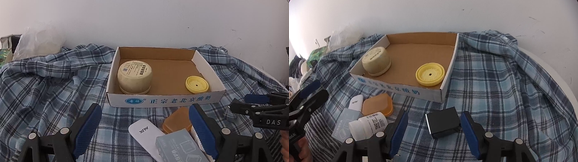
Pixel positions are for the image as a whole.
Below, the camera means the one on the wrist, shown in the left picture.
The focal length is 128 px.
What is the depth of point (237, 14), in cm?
41.6
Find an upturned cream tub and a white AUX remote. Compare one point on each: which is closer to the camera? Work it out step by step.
Upturned cream tub: pixel (134, 76), depth ≈ 23.4 cm
White AUX remote: pixel (145, 134), depth ≈ 17.4 cm
Compare the depths: 17.4 < 23.4
Answer: white AUX remote
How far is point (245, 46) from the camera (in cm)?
52.1
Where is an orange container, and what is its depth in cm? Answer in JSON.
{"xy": [177, 122], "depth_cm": 19.0}
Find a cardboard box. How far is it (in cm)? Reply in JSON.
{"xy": [166, 100], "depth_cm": 22.2}
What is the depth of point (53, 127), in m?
0.170
